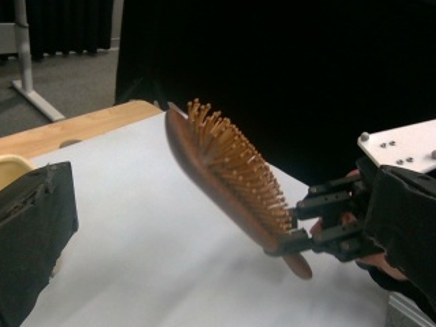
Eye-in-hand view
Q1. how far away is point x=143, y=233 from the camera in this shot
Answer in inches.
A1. Looks like 14.5in.

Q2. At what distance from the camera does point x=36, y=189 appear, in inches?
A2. It's 2.7in away.

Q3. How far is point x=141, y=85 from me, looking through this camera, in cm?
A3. Roughly 153.7cm from the viewpoint.

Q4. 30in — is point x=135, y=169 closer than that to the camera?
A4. Yes

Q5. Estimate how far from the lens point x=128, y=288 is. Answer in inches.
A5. Its depth is about 12.1in.

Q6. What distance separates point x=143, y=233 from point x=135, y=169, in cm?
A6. I get 12.9cm.

